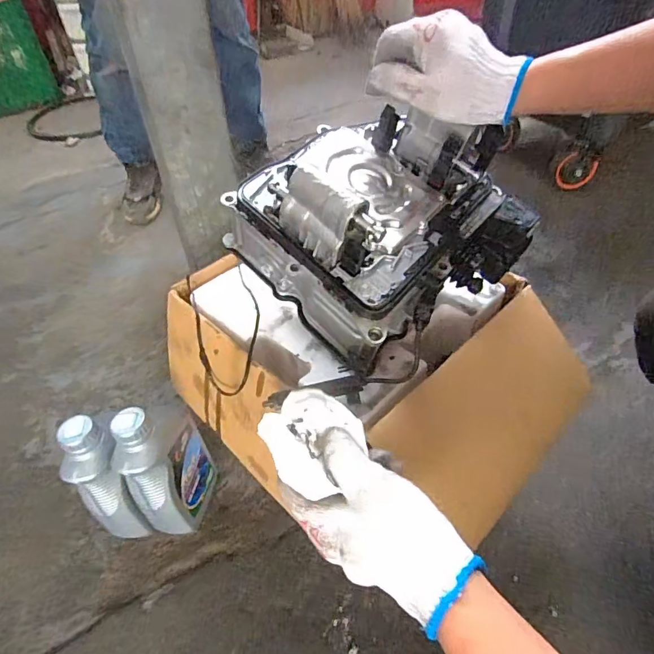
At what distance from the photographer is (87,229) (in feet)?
4.04

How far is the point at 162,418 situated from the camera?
22.90 inches

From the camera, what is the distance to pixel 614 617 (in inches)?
21.23

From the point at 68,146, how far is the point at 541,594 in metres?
1.86

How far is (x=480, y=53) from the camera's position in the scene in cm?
36.8

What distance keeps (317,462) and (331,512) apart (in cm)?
3.6

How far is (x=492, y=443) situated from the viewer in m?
0.50

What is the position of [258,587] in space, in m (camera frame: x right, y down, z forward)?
(-0.090, 0.341, 0.586)

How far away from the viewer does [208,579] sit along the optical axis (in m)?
0.59

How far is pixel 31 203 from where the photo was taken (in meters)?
1.39

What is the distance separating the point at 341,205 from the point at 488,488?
1.095 feet

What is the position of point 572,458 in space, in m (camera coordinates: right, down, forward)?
(0.401, 0.215, 0.730)

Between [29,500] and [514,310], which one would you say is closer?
[514,310]

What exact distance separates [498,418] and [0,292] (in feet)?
3.74

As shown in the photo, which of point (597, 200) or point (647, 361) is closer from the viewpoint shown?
point (647, 361)

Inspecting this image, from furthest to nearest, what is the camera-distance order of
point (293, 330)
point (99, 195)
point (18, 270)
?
point (99, 195), point (18, 270), point (293, 330)

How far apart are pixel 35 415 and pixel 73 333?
0.21 metres

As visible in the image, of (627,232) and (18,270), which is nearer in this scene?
(18,270)

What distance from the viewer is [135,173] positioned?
1.21 m

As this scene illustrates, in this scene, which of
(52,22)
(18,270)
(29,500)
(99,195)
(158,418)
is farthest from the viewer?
(52,22)

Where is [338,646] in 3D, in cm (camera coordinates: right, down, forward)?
(1.3, 38.4, 53.7)

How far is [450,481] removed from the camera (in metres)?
0.47

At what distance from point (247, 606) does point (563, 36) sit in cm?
145.8
